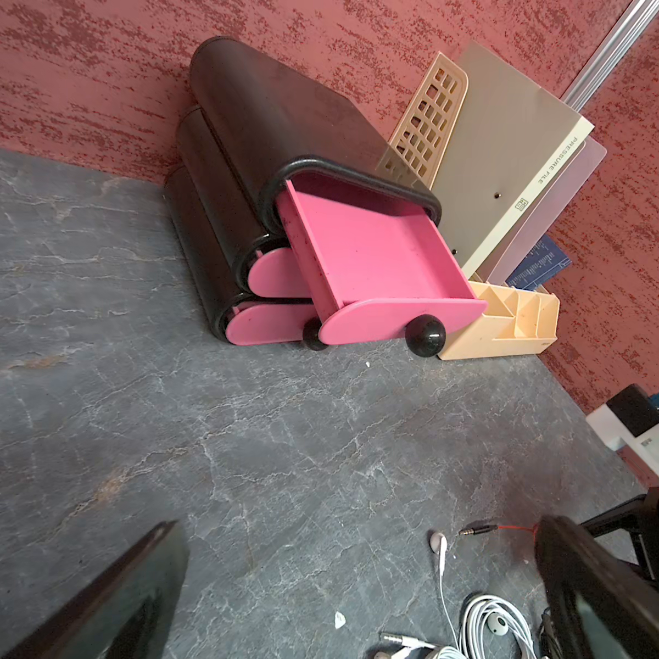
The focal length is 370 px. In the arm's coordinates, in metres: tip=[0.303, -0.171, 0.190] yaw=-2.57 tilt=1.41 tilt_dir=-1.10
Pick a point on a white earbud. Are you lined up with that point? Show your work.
White earbud: at (438, 541)
Where the gripper would land if lowered vertically: below the image
Offset right in the image: about 0.177 m
Offset up in the image: about 0.104 m
Image right, in the arm's axes = (cos(yaw), sin(yaw)) = (cos(-2.57), sin(-2.57)) = (-0.841, -0.541)
Image up, in the arm's axes = (-sin(yaw), cos(yaw)) = (0.541, -0.841)
Move = offset right * image right + offset up * image up = 0.177 * (-0.841, -0.541) + 0.104 * (0.541, -0.841) = (-0.093, -0.183) m
Target = tip + move = (0.303, -0.171) + (-0.093, -0.183) = (0.210, -0.354) m
Length of the move = sqrt((-0.093)^2 + (-0.183)^2) = 0.205 m
Lined up (within 0.02 m)? 0.205 >= 0.02, so no
